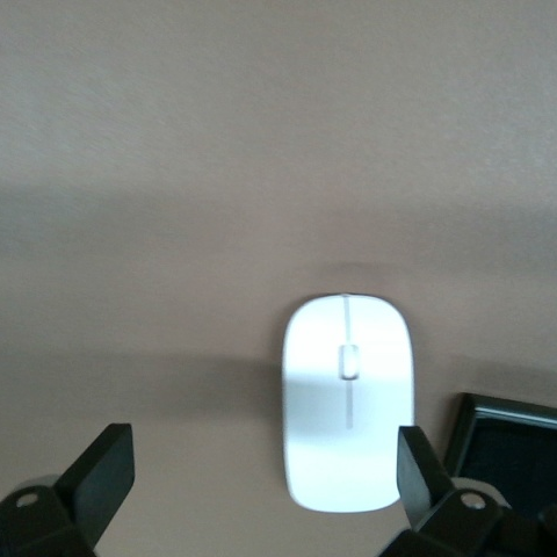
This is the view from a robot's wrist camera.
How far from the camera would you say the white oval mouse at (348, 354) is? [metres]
I'd estimate 0.195 metres.
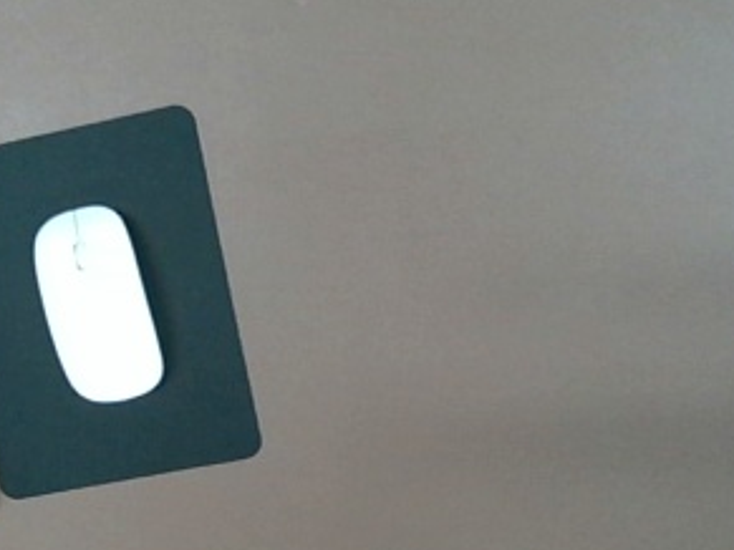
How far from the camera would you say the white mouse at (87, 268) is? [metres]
I'd estimate 0.554 metres.
